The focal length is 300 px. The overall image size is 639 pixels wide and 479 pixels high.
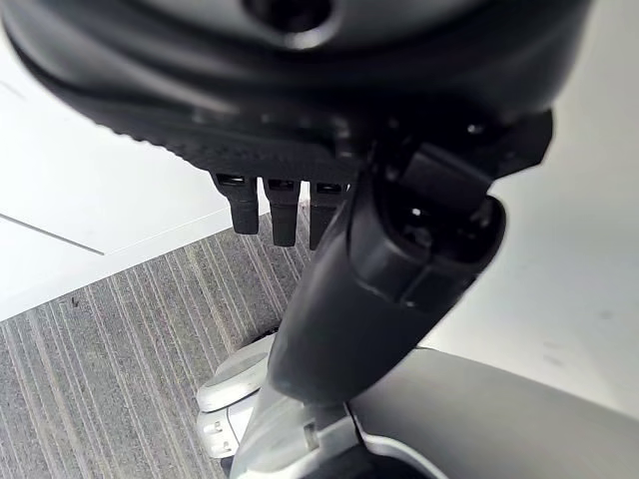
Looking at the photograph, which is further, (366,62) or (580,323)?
(580,323)

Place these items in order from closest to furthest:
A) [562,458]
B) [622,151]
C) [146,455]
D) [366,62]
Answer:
[366,62] < [562,458] < [622,151] < [146,455]

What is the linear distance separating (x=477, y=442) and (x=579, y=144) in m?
0.106

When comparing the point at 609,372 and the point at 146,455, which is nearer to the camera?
the point at 609,372

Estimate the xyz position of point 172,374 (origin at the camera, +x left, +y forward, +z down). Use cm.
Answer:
(32.7, 61.4, 25.0)

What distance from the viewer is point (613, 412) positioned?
0.067 metres

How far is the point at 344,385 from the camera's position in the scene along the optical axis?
0.236 feet

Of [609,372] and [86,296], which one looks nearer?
[609,372]

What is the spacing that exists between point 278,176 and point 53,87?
4.5cm

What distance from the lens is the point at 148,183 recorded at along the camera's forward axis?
16.38 inches

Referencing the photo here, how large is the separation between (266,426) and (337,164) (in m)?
0.088

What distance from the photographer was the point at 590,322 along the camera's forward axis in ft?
0.423

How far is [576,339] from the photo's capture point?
5.49 inches

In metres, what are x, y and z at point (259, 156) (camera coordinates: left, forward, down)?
(0.016, 0.065, -0.021)

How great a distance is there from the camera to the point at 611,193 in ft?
0.344

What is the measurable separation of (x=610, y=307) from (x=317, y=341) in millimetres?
124

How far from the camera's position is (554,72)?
0.140 ft

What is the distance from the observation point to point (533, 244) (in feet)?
0.463

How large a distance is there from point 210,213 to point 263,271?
16.7 centimetres

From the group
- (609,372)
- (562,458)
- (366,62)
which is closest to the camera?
(366,62)

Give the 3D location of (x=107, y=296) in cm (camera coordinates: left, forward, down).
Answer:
(46.9, 62.8, 9.4)

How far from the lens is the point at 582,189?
0.112m

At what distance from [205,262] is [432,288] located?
2.223 ft
